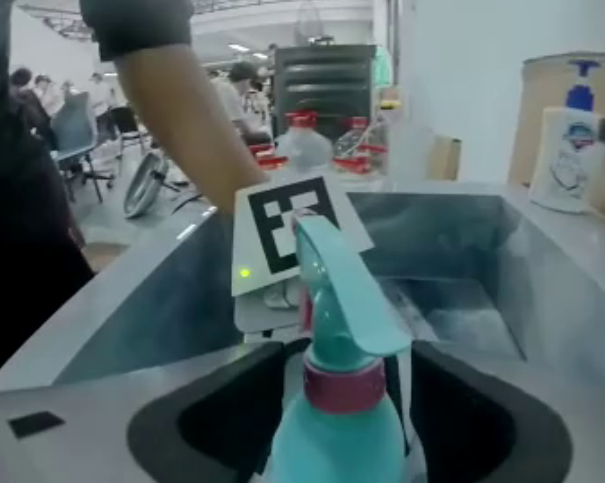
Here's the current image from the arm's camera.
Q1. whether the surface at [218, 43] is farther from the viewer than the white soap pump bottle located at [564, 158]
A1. yes

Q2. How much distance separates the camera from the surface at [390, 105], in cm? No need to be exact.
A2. 184

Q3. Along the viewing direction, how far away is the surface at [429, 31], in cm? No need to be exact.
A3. 97

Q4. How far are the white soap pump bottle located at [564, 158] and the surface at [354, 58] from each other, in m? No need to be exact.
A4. 1.17

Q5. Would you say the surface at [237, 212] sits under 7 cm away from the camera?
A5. no

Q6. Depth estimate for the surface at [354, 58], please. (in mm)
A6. 1079

